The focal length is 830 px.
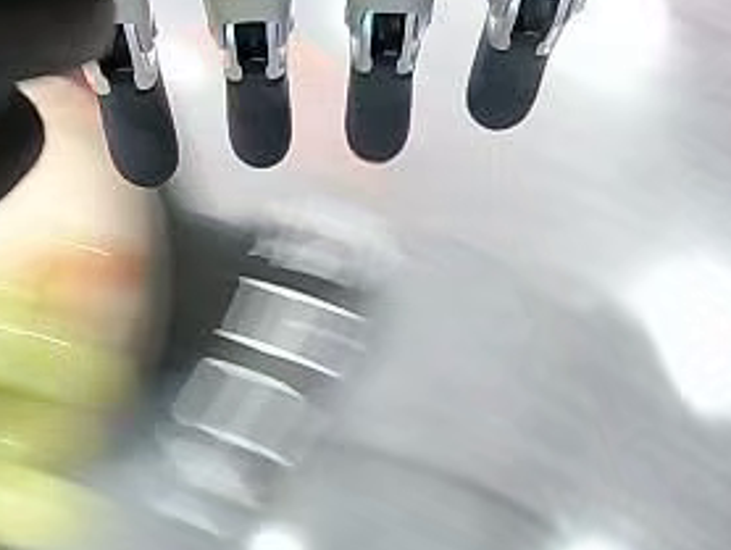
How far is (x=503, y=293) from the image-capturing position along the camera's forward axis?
2.069 feet

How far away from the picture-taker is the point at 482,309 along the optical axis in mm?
632

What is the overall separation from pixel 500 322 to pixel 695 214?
0.507 ft

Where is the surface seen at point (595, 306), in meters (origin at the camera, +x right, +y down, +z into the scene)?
(0.164, 0.024, 0.613)

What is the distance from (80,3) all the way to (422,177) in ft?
2.019

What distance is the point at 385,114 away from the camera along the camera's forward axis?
180 mm

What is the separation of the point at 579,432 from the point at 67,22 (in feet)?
1.874

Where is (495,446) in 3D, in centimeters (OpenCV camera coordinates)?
(9.3, 12.4, 60.4)

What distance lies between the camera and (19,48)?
6.0 centimetres

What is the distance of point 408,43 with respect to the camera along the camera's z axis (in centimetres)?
16.7

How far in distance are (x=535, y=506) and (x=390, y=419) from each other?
0.120m

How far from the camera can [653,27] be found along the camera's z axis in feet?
2.178

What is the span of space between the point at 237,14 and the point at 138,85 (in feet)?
0.077

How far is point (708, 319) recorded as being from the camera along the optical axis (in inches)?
23.38

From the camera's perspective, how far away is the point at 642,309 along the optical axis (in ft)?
1.984

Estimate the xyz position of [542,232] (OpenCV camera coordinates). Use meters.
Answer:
(0.131, -0.030, 0.636)

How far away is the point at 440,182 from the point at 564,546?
11.23 inches

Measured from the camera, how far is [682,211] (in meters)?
0.620
